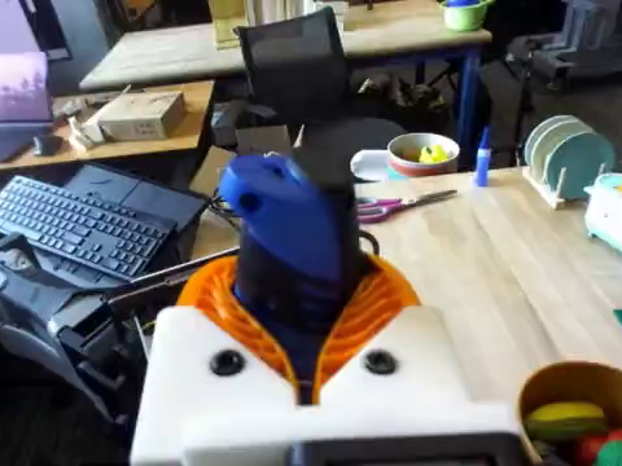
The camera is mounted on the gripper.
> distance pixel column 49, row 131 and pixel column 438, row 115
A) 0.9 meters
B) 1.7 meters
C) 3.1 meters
B)
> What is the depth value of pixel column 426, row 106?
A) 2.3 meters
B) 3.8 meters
A)
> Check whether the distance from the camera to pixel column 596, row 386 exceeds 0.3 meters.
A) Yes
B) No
A)
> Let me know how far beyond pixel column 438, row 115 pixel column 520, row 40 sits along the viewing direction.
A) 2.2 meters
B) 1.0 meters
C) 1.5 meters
C)
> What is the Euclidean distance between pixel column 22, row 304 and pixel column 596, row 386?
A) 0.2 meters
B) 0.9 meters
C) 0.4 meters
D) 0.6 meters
D)
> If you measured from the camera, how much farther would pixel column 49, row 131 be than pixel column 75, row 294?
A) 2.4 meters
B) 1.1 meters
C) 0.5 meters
B)
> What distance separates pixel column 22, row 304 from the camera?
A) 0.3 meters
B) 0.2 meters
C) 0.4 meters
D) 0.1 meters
C)
